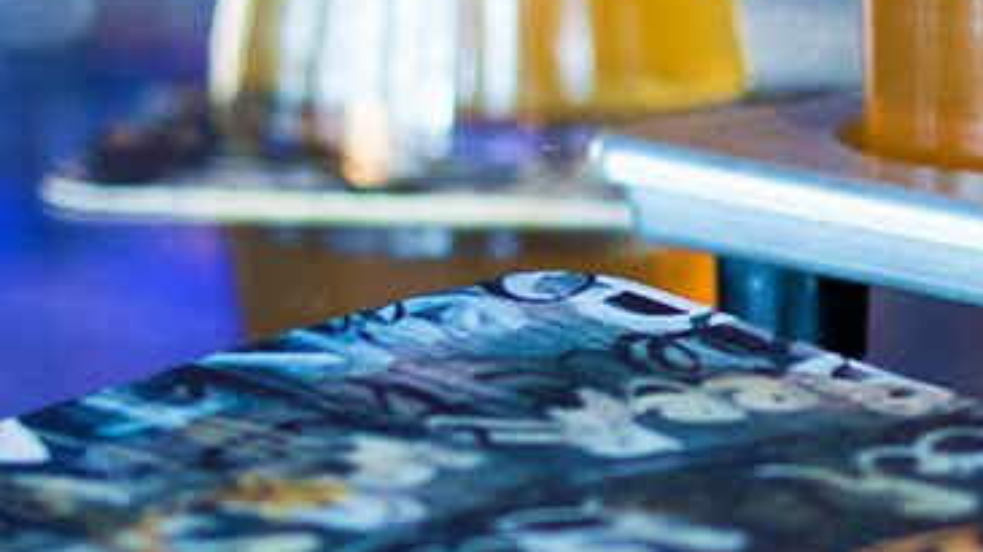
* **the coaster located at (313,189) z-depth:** 0.872 metres
